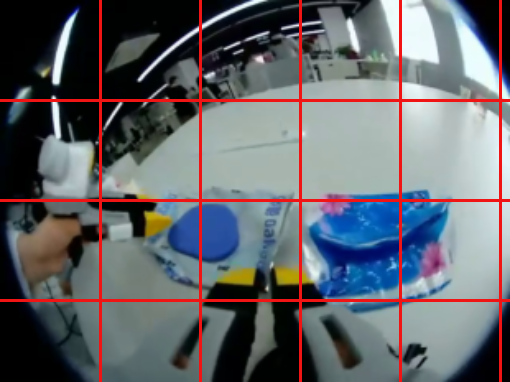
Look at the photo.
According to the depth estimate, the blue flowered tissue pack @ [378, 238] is 3.8 inches from the camera.
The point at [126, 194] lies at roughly 7.5 inches from the camera.
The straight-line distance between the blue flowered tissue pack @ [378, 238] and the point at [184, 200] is 9.8 inches.
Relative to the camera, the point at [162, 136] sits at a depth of 163.9 inches.
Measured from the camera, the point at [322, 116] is 12.8 inches away.
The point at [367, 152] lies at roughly 7.9 inches from the camera.
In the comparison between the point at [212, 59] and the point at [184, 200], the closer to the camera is the point at [184, 200].
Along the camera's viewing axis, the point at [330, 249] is 4.3 inches out.
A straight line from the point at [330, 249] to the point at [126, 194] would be 10.6 inches long.
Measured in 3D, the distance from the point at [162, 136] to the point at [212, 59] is 111.9 inches.
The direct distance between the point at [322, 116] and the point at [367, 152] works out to 6.5 inches.
